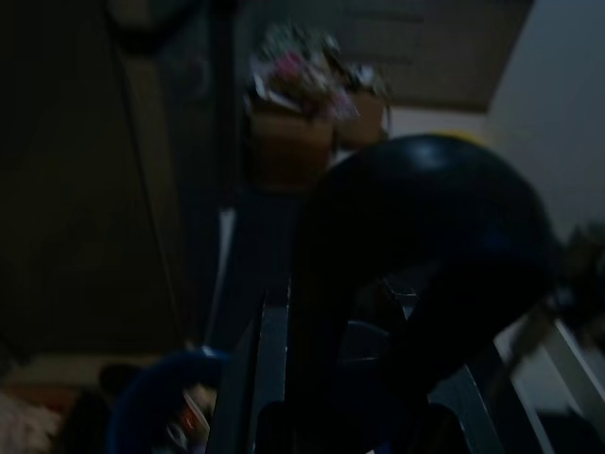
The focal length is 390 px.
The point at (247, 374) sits 6.7 cm from the camera.
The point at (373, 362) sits 6.9 cm from the camera.
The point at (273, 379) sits 6.6 cm from the camera.
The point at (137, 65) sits 55.4 cm from the camera.
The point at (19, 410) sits 83.2 cm from the camera.
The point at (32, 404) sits 85.7 cm from the camera.
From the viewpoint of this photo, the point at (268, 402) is 6.4 cm away.
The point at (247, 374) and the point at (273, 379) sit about 0.5 cm from each other.
